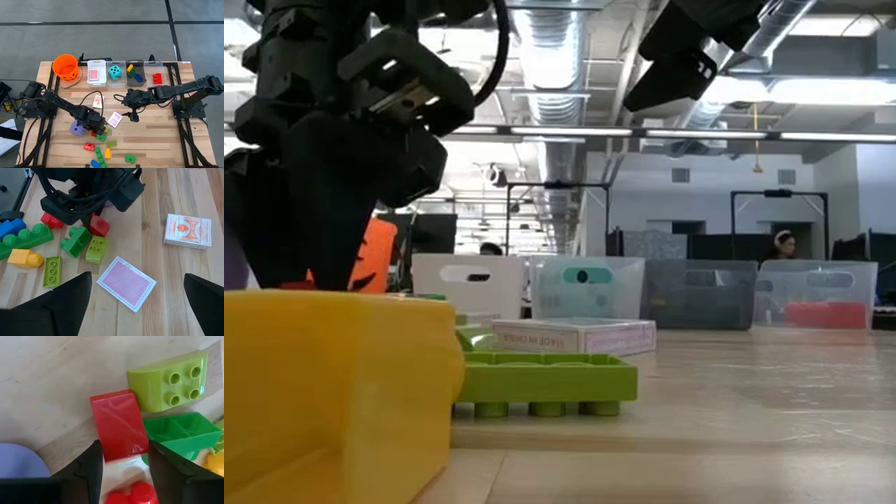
I'm trying to figure out if the card box at (x=188, y=231) or point (x=185, y=186) is closer to the camera. Which? The card box at (x=188, y=231).
depth of the pink-backed card at (x=126, y=282)
(in millimeters) About 278 mm.
Give the depth of point (x=2, y=177) relative to the camera. (in millimeters) About 1875 mm.
Quick check: how far is the pink-backed card at (x=126, y=282) from the card box at (x=188, y=231) in millimeters? About 166 mm.
quick q: point (x=80, y=180) under 600 mm from the cam? True or false? True.
what is distance of point (x=207, y=288) to the camera
(in millimeters) About 77 mm.
